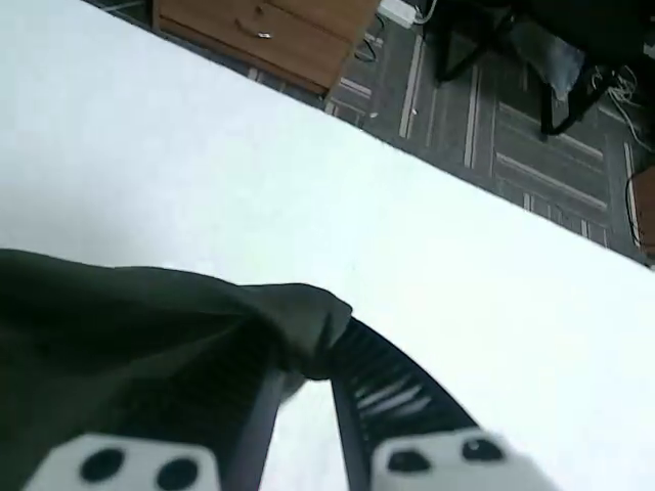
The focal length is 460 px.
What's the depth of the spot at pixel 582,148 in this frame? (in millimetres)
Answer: 1557 mm
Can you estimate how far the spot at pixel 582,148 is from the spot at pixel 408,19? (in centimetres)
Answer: 71.7 cm
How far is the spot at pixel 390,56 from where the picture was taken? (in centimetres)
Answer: 141.7 cm
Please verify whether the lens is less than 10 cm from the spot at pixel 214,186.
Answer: nope
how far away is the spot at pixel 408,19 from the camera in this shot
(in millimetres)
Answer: 1468 mm
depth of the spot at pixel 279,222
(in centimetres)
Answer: 34.7 cm
